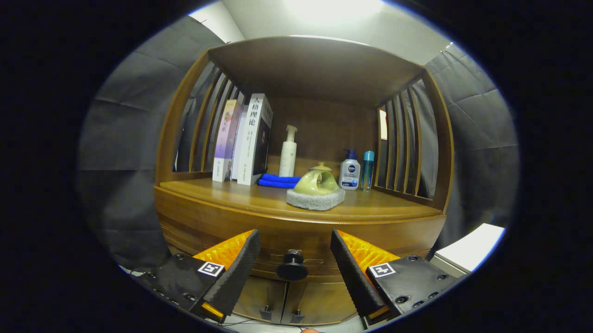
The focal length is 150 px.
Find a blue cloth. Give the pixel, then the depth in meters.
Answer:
(278,179), 0.385 meters

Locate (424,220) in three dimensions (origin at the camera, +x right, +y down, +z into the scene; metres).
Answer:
(0.216, 0.096, 0.186)

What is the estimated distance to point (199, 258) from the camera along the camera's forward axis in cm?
7.3

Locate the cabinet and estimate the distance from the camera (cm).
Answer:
[301, 138], 54.7 cm

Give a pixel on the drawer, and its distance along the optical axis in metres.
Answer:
(296, 240), 0.182 metres

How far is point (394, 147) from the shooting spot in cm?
42.0

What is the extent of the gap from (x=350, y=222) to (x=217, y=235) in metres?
0.196

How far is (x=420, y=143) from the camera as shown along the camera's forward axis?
0.280 m

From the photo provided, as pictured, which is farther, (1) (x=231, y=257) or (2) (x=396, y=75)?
(2) (x=396, y=75)

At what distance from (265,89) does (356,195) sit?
0.512 m

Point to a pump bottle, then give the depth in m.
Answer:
(288, 152), 0.443 m

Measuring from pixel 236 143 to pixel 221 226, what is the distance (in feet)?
0.898

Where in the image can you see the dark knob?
(292,269)

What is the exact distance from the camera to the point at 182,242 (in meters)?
0.186

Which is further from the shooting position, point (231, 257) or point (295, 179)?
point (295, 179)

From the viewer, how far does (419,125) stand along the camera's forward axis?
0.922 feet

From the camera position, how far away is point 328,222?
186 millimetres

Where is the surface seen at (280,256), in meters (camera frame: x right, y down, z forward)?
(-0.028, 0.136, 0.181)

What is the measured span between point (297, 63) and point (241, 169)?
1.175 feet

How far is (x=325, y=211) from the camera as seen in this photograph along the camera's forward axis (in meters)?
0.215

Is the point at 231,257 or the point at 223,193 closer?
the point at 231,257

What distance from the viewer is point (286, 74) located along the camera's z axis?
364mm
